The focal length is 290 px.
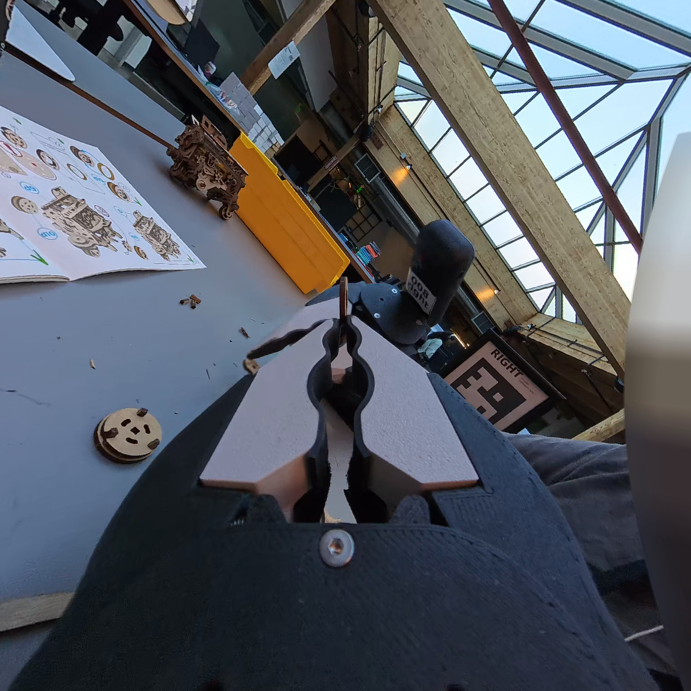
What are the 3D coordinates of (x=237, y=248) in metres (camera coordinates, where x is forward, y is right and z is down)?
(0.425, -0.158, -0.143)

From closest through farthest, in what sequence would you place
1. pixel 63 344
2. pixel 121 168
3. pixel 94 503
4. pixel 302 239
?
pixel 94 503 < pixel 63 344 < pixel 121 168 < pixel 302 239

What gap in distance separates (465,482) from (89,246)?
23.9cm

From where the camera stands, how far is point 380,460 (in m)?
0.069

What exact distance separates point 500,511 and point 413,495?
1.7 cm

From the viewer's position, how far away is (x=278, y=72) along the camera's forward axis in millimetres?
3817

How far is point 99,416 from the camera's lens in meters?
0.130

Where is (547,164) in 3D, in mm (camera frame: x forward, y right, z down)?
(4972, 3466, -3108)

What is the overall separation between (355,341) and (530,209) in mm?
4757

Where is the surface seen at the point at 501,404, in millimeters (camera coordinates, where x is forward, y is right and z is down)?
(783, 421, 160)

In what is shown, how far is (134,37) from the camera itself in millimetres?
3553

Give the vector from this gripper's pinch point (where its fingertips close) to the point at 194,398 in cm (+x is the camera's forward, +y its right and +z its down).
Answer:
(2.9, -9.4, 4.7)

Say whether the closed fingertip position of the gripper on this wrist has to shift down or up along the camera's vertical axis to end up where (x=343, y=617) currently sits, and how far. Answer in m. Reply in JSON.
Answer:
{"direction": "down", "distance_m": 0.054}

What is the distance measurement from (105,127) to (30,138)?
0.513ft

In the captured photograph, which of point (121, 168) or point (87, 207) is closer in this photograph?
point (87, 207)

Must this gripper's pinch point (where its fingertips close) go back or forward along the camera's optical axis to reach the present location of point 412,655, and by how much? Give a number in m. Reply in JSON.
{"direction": "back", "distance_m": 0.113}

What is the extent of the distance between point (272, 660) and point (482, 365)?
2.844ft

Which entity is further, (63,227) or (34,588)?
(63,227)

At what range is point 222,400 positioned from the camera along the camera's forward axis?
8.6cm

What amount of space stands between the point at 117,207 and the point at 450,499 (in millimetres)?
314

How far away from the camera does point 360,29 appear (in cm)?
466.0

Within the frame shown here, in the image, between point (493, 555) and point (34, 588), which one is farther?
point (34, 588)

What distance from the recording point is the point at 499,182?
3759mm

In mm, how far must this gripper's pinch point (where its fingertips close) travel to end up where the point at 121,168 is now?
311

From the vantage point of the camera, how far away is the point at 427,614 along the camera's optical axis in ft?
0.140

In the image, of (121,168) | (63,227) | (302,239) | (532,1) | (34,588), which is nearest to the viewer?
(34,588)

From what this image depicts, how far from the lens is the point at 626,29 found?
148.66 inches
